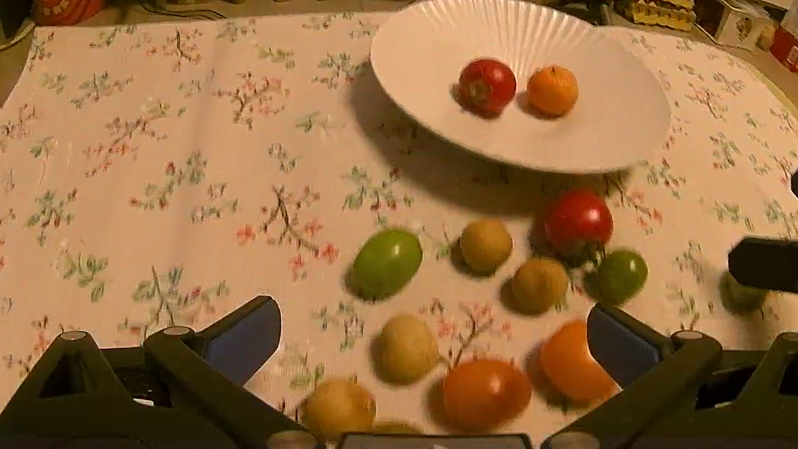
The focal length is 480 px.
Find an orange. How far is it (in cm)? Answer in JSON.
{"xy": [552, 89], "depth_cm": 32.3}
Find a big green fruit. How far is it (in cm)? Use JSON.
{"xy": [386, 263], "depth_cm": 21.6}
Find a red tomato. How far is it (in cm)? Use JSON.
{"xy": [486, 86], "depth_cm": 30.5}
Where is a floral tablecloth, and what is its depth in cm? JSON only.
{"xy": [159, 152], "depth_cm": 26.4}
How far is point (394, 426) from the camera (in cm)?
16.2
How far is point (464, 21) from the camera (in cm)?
37.1
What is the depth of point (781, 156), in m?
0.358
